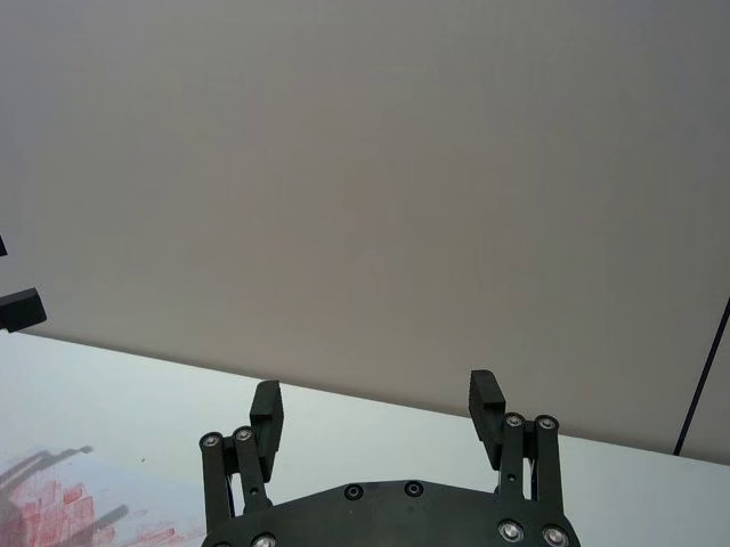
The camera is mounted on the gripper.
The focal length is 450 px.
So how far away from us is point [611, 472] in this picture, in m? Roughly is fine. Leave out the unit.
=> 0.37
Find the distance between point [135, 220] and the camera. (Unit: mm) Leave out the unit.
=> 463
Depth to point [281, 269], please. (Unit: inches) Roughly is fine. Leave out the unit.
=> 17
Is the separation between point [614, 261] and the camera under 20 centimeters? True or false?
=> False.
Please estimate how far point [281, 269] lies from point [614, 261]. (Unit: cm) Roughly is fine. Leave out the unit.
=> 28
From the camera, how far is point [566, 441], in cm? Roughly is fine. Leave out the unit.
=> 40
